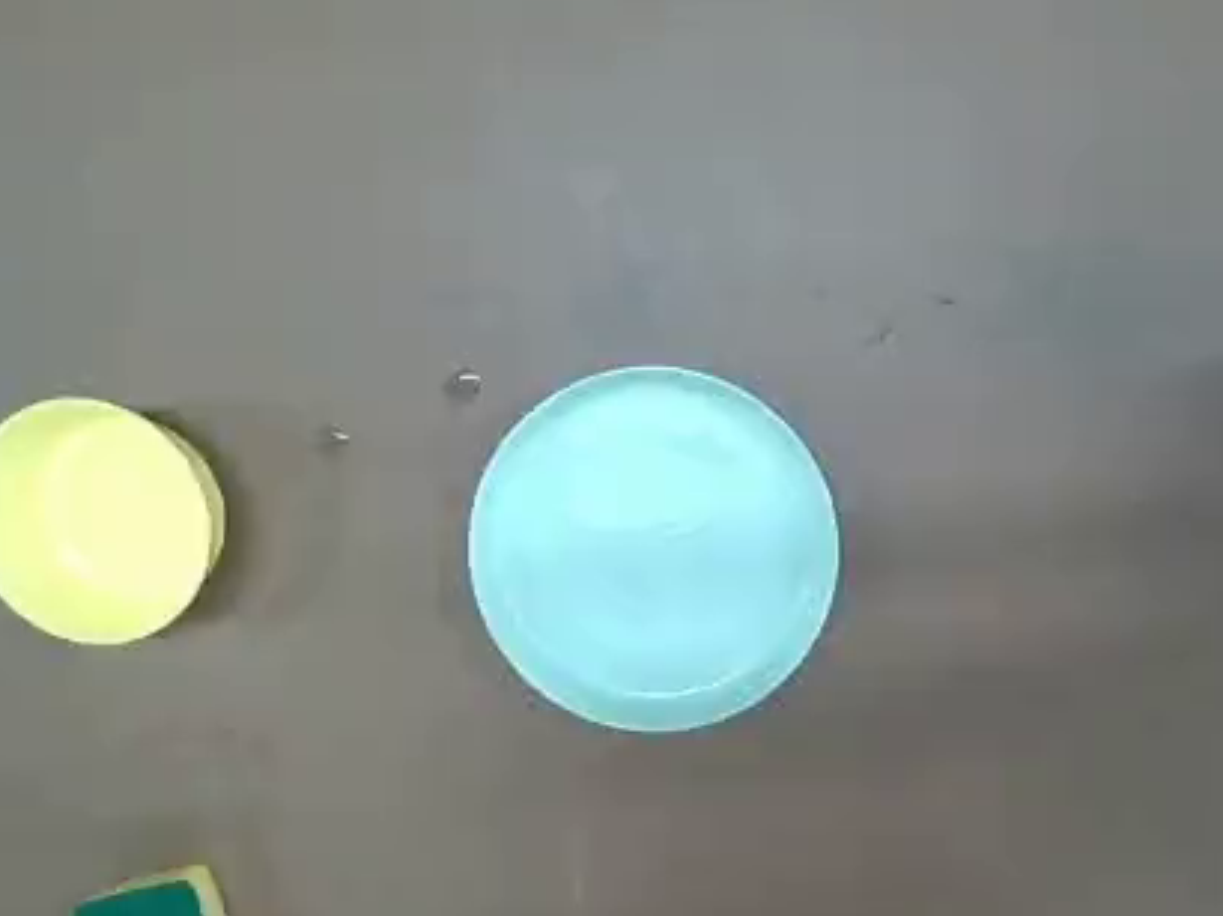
The width across the pale mint IKEA plate at [648, 526] works out to 7.3 in.
The distance from the camera to the pale mint IKEA plate at [648, 526] is 23.1 in.
The yellow dish at [93, 508] sits 23.1 in from the camera.
